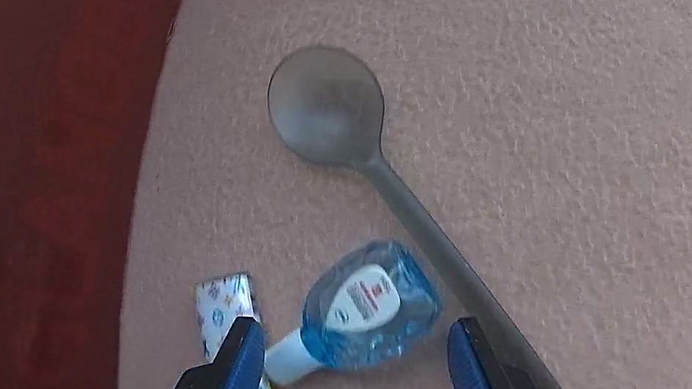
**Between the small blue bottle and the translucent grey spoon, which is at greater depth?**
The translucent grey spoon

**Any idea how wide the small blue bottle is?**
0.028 m

